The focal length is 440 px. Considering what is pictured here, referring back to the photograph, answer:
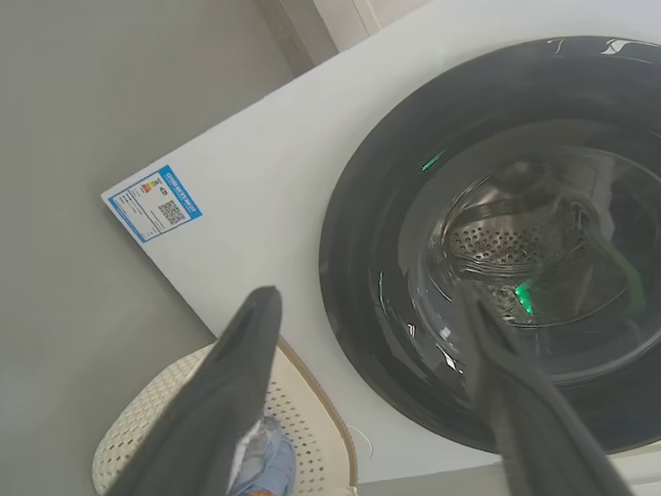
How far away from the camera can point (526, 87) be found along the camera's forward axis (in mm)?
361

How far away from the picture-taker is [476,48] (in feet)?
1.248

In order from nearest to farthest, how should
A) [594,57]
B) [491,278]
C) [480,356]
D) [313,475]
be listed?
[480,356] → [594,57] → [491,278] → [313,475]

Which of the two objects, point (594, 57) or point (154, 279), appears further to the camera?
point (154, 279)

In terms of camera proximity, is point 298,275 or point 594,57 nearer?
point 594,57

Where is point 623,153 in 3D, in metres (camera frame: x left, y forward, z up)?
(-0.277, 0.389, 0.089)

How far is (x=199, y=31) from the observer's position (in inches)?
37.68

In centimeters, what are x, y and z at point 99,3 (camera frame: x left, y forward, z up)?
(37.0, 74.2, 39.4)

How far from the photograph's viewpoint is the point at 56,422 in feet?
1.546

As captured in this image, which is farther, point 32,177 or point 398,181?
point 32,177

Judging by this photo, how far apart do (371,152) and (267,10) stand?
1.028 metres

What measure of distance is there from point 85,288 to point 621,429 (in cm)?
65.0

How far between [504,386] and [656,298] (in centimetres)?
49.4

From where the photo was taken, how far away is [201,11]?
100.0 centimetres

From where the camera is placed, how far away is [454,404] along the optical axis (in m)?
0.523

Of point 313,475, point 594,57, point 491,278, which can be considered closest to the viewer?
point 594,57

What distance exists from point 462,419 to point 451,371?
61 mm

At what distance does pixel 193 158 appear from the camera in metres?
0.498

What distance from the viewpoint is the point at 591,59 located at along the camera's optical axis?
343mm

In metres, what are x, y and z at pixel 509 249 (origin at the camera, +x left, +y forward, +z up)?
(-0.209, 0.496, -0.003)

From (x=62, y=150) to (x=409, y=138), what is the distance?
45.3cm

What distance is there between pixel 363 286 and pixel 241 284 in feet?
0.538

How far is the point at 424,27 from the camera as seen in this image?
1.264 ft
